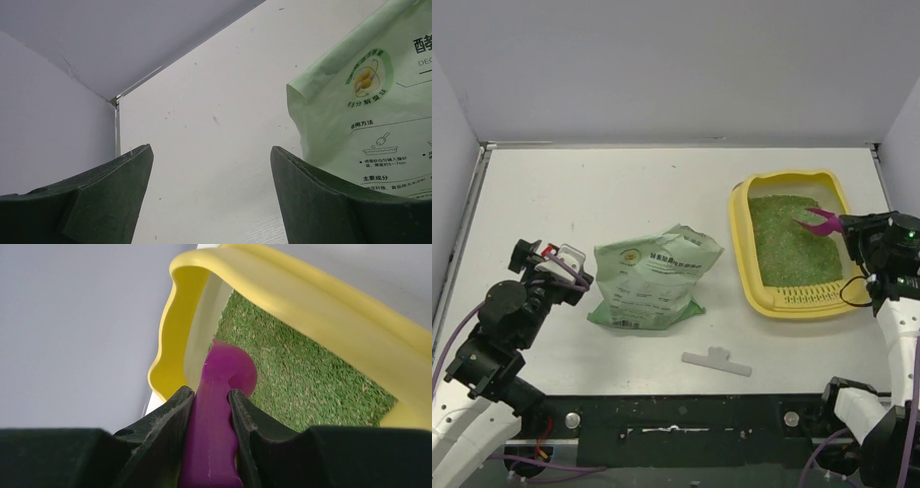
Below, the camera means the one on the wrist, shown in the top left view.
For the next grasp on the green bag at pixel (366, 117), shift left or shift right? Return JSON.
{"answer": "right"}
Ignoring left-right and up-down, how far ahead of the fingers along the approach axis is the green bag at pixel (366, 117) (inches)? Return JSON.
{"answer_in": 1.7}
